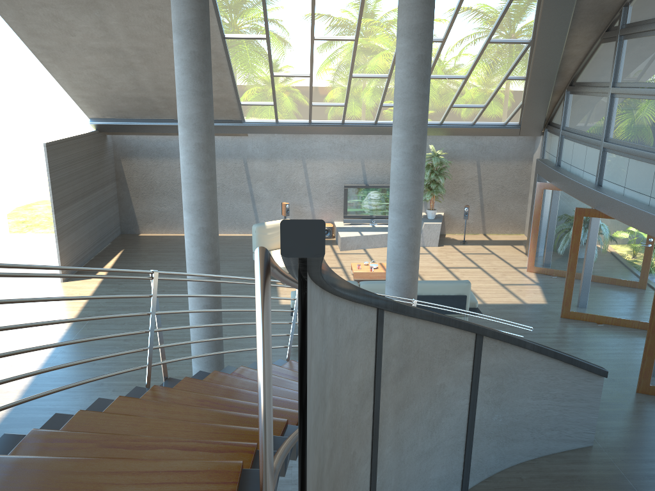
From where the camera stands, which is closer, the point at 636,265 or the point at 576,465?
the point at 576,465

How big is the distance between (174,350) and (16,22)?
237 inches

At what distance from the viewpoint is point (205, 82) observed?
5.89 m

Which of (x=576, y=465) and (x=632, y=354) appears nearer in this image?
(x=576, y=465)

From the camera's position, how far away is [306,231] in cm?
129

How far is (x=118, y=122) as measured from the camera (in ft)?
42.4

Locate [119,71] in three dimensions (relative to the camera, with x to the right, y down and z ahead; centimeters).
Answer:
(-401, -334, 1092)

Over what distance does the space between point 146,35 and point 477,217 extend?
941 centimetres

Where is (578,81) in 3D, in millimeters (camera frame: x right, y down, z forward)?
(4915, -3212, 11105)

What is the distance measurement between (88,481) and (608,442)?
6289 mm

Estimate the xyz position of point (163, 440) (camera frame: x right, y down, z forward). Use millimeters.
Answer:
(-674, 803, 2330)

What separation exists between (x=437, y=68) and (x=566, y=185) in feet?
10.8

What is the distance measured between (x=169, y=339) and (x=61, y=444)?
6.82m

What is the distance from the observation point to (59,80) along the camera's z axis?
11218 mm

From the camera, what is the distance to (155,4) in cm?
890

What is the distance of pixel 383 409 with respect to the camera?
4027 mm

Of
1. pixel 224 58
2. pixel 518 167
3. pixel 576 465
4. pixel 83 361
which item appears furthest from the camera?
pixel 518 167

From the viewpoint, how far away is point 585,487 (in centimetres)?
578

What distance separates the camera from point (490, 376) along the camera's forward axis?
5.48 m

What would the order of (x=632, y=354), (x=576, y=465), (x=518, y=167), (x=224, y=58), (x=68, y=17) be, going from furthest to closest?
(x=518, y=167) > (x=224, y=58) > (x=68, y=17) > (x=632, y=354) > (x=576, y=465)

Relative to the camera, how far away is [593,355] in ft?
28.2

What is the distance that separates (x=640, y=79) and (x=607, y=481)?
589 centimetres

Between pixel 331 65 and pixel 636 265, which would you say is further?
pixel 331 65
